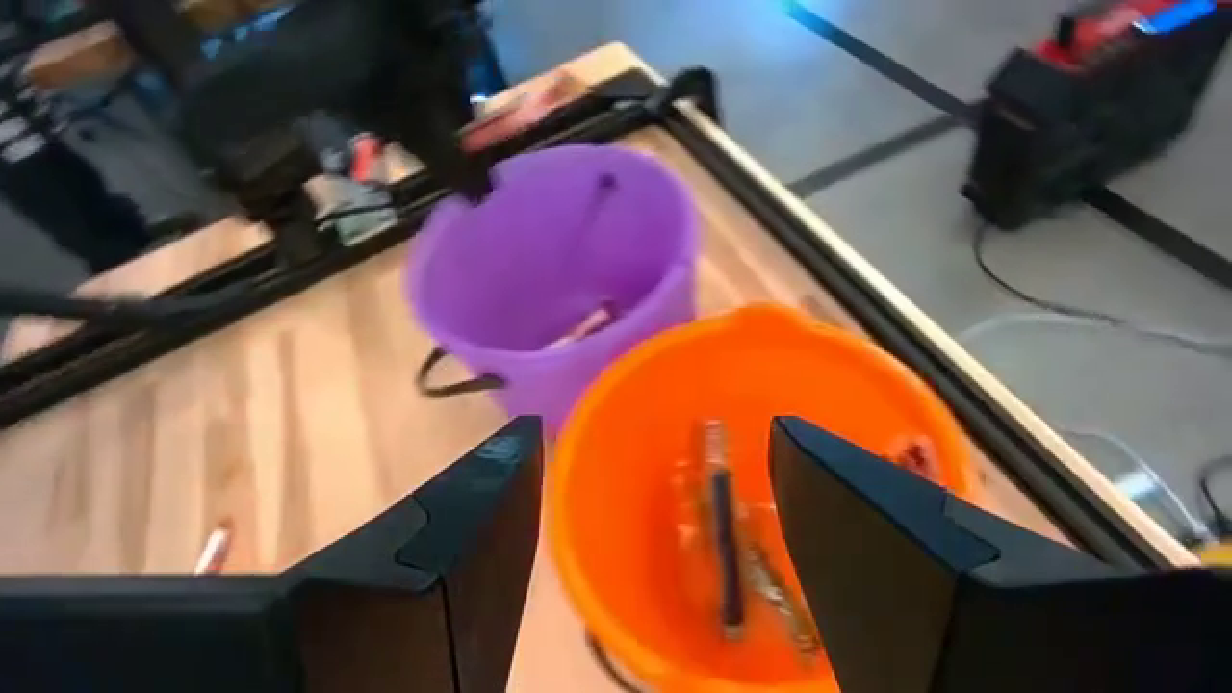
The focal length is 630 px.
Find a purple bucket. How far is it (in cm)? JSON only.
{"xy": [574, 243], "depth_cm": 46.7}
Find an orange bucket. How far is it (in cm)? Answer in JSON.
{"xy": [755, 364], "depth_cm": 30.9}
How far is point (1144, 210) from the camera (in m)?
1.447
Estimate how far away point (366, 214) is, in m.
0.621
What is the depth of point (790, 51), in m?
2.191
